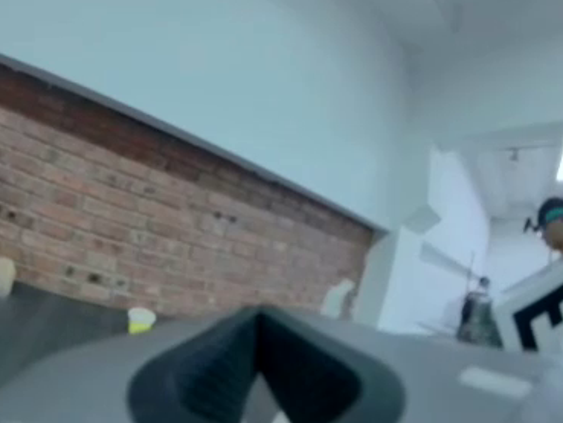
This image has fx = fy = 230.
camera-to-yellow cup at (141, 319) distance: 542 mm
